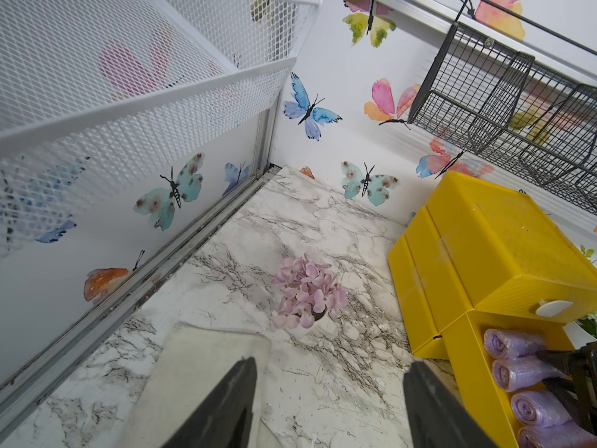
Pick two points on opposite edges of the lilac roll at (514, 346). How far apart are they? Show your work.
Physical size ≈ 3.6 cm
Edges: (514, 357), (516, 331)
Apparent size = √((516 - 514)² + (357 - 331)²) = 26 px
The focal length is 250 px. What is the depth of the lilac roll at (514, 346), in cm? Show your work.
Depth = focal length · physical size / apparent size = 250 · 3.6 / 26 = 34.6 cm
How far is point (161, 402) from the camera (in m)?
0.274
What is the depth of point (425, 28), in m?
0.423
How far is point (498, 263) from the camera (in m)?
0.301
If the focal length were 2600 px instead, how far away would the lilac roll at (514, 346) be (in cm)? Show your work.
Depth = focal length · physical size / apparent size = 2600 · 3.6 / 26 = 360.0 cm
